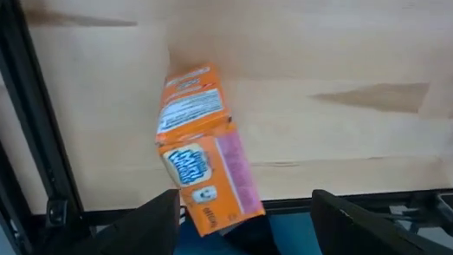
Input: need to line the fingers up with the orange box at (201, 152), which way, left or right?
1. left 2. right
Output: 1. left
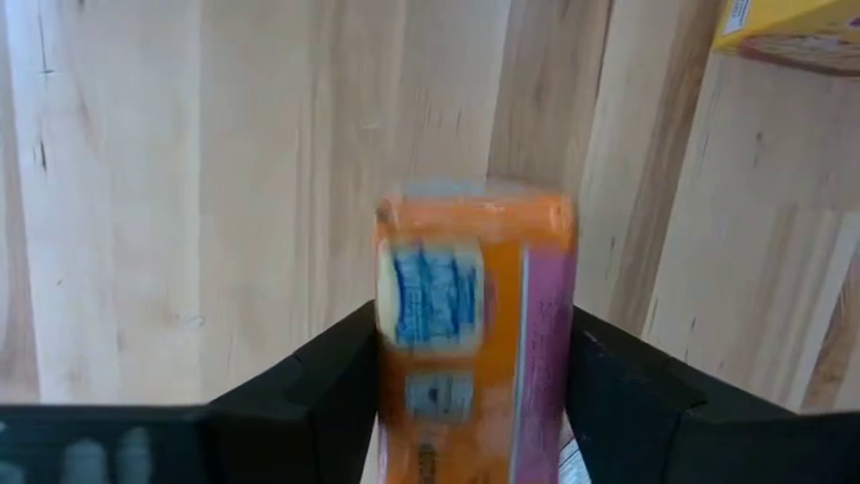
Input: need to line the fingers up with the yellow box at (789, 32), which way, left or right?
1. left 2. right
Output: 2. right
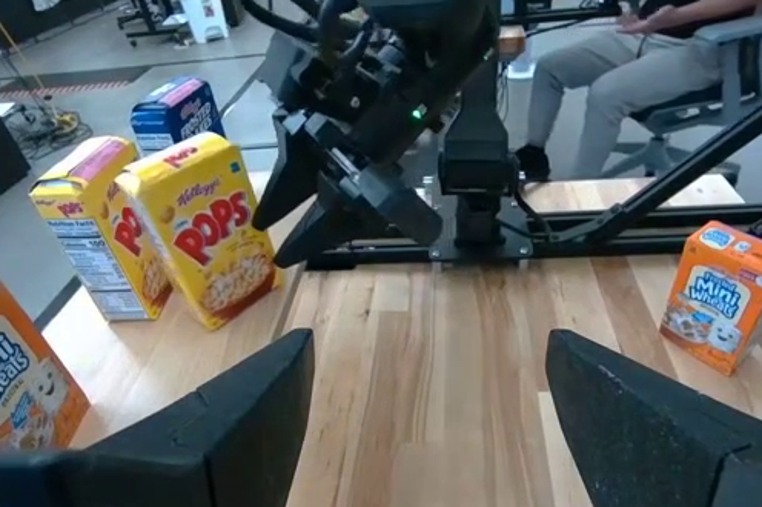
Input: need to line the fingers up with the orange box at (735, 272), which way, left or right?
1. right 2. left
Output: 1. right
